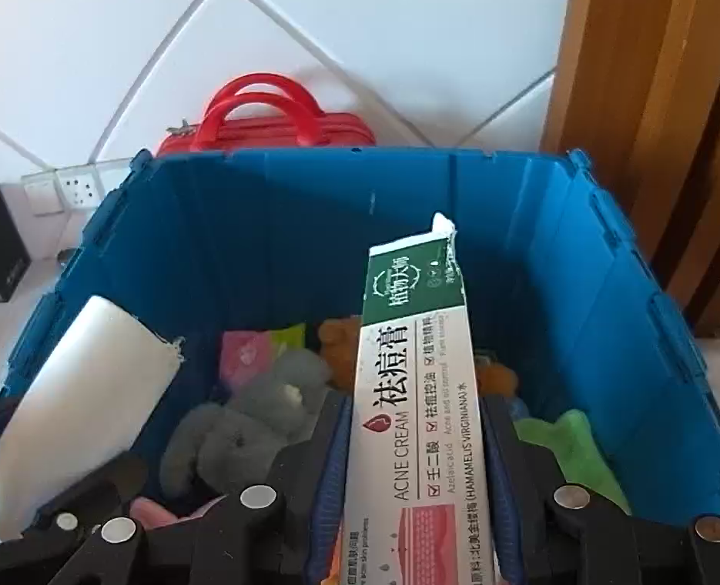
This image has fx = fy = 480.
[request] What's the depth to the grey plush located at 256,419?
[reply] Close to 37.7 cm.
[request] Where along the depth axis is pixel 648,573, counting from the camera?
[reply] 5.4 cm from the camera.
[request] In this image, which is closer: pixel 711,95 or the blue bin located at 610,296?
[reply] The blue bin located at 610,296 is nearer the lens.
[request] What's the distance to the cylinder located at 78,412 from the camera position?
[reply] Somewhere near 14.0 cm.
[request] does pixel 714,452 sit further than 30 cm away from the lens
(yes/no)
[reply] No
